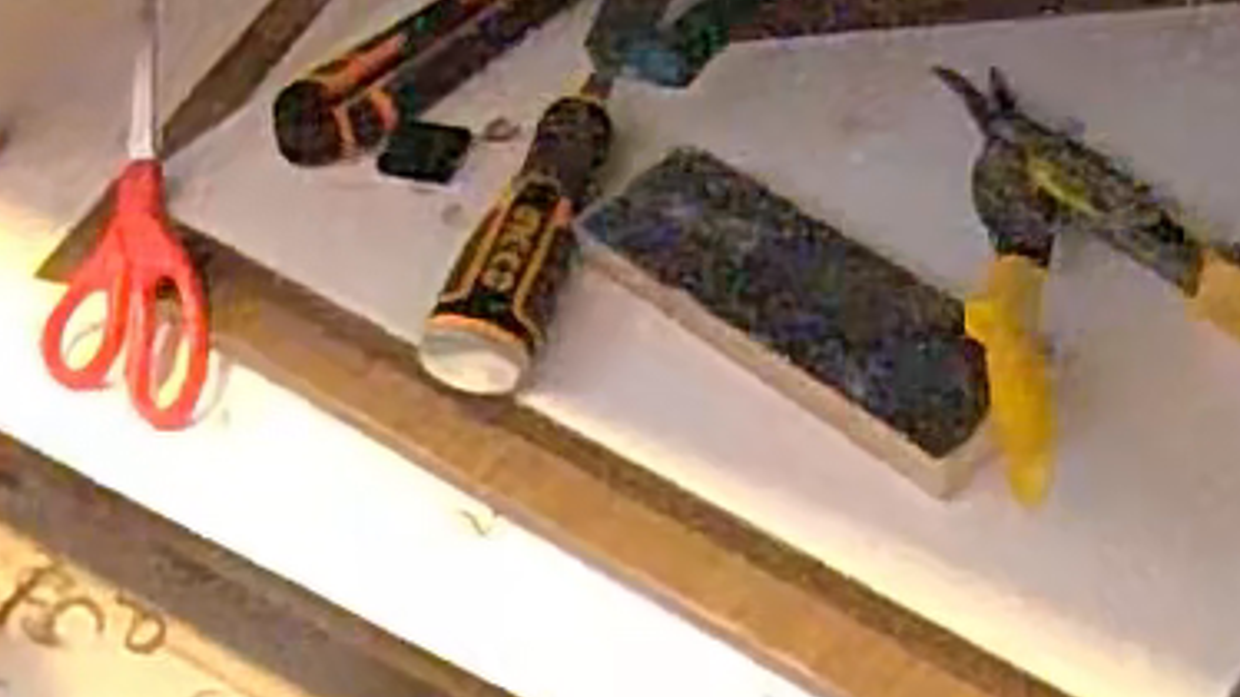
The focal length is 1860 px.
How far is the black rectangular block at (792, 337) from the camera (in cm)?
64.3
